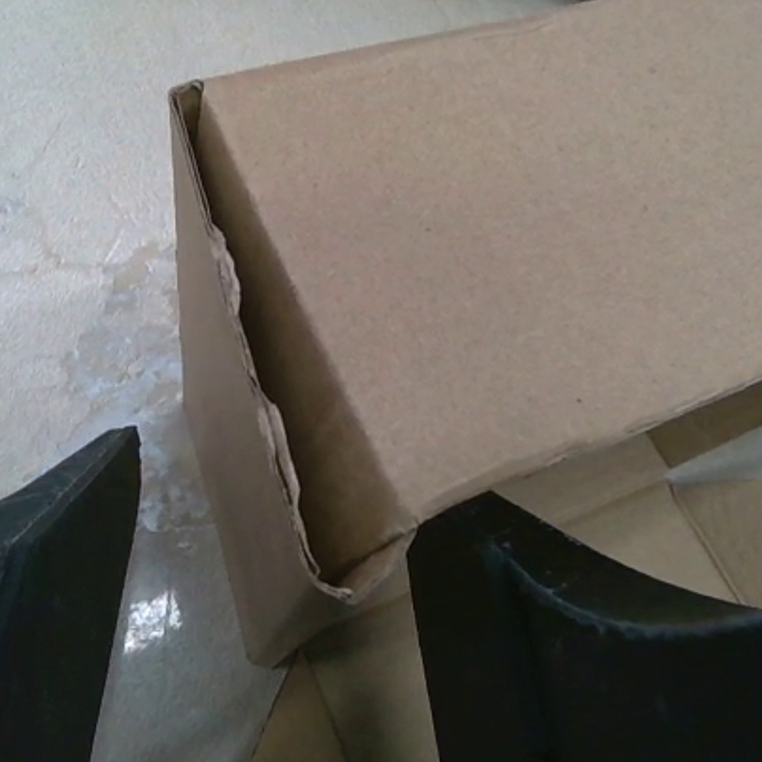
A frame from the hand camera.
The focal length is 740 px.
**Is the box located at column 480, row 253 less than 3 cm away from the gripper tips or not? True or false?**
False.

